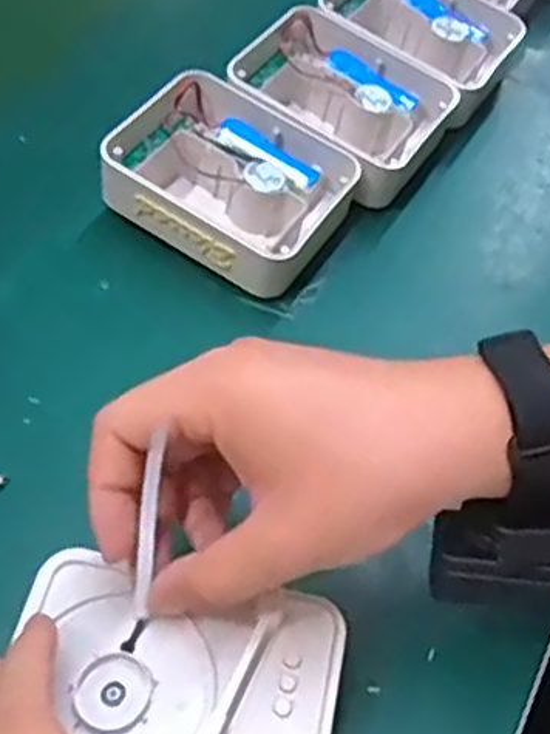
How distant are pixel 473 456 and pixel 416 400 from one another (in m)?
0.027

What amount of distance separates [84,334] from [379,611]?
0.750ft

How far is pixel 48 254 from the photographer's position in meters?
0.515

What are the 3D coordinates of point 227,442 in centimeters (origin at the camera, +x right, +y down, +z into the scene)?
(-1.6, 2.6, 31.9)

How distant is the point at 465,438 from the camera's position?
1.008 feet

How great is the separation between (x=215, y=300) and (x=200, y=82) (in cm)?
14.3

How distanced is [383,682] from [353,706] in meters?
0.017

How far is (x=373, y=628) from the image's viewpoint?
40.2 cm

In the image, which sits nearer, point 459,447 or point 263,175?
point 459,447

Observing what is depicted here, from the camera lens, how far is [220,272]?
0.512m

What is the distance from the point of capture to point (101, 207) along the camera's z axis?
0.529 meters

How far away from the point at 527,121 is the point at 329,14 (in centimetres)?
15.8

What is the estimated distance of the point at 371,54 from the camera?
1.925 feet

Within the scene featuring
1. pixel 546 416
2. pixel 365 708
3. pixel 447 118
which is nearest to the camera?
pixel 546 416

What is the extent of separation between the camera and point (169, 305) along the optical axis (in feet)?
1.684

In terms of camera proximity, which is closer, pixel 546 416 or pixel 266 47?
pixel 546 416

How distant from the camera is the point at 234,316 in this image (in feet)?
1.673

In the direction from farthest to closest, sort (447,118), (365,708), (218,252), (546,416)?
(447,118), (218,252), (365,708), (546,416)

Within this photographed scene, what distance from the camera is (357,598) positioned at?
40.6 cm

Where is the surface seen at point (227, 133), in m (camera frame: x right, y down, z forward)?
(-0.029, -0.141, 0.541)

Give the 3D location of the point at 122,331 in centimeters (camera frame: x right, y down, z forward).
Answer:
(-8.6, -2.1, 51.6)

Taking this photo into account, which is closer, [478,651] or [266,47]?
[478,651]

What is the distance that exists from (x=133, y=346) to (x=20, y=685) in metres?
0.241
